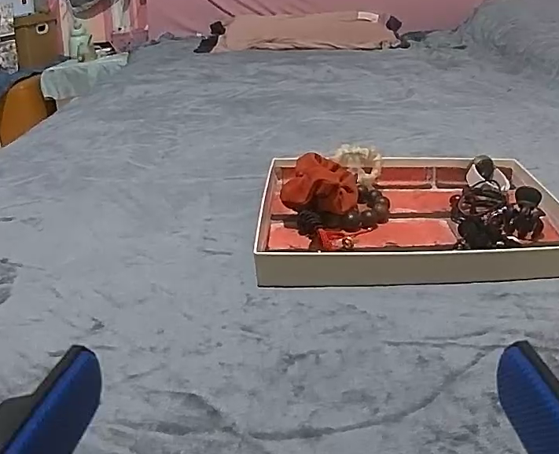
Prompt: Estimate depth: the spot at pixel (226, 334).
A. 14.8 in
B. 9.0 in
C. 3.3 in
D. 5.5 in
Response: A

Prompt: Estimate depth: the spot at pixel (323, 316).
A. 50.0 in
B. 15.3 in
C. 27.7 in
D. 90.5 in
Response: B

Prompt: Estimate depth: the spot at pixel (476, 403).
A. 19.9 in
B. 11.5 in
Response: B

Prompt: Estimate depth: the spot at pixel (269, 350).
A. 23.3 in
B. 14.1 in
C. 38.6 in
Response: B

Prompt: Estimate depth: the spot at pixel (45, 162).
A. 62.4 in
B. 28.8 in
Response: B

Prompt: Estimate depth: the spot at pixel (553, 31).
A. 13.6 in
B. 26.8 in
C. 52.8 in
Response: C

